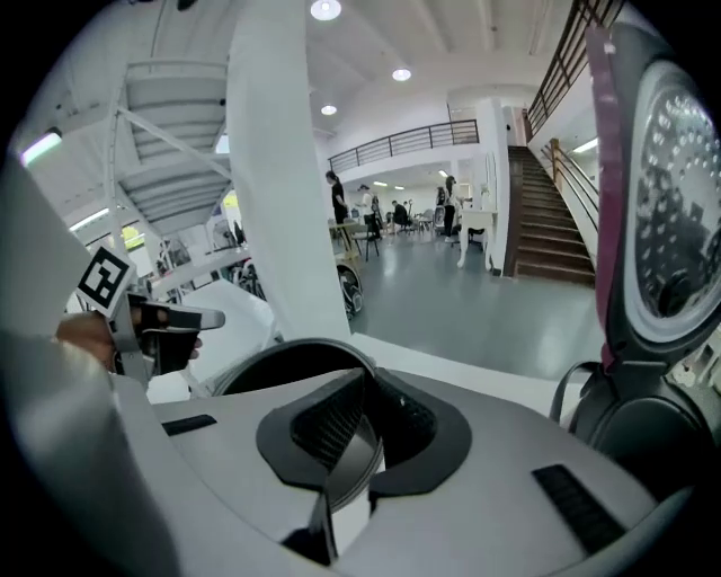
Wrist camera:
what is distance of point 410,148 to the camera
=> 443 centimetres.
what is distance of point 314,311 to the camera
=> 65 centimetres.
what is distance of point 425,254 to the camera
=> 290 centimetres.
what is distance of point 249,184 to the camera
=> 41 centimetres.
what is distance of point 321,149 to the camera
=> 536 centimetres.
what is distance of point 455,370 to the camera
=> 34 centimetres.
